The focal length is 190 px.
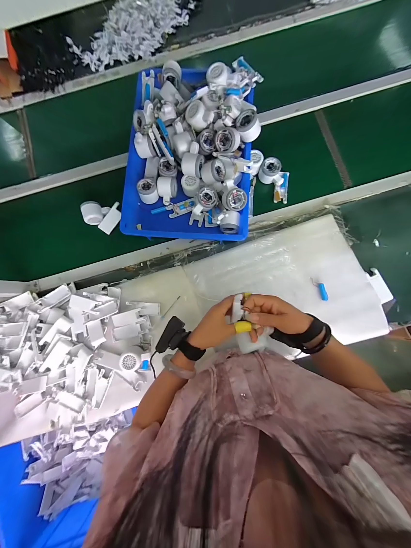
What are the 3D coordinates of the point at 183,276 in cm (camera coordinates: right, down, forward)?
(-6.9, 0.8, 58.1)

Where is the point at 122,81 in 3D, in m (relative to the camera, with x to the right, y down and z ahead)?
(-0.289, -0.672, 0.663)

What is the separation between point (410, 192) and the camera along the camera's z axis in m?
0.60

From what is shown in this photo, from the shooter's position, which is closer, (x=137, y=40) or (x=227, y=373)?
(x=227, y=373)

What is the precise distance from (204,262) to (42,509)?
3.364 ft

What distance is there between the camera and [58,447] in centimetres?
71.8

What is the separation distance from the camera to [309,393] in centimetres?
25.9

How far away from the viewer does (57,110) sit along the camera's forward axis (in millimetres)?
689

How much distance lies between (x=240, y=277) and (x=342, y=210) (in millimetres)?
377

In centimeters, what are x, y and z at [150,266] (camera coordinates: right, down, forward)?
(-17.3, -2.4, 59.6)

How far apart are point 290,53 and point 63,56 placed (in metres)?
0.87

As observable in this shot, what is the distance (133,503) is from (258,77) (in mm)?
936

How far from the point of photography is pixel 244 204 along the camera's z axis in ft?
1.71

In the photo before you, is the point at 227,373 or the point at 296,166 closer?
the point at 227,373

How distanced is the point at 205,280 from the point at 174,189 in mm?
299

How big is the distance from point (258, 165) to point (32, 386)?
93.7 cm

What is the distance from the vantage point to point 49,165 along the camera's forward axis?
721mm

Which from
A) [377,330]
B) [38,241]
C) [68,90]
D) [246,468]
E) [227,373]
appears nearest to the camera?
[246,468]

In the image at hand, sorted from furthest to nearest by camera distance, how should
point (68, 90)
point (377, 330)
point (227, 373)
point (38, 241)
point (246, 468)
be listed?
point (68, 90), point (38, 241), point (377, 330), point (227, 373), point (246, 468)

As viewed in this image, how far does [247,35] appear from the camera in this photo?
684 millimetres

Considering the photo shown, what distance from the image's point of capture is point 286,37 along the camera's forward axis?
0.72m

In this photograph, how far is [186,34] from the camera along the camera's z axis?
0.70 meters

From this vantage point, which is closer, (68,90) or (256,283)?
(256,283)
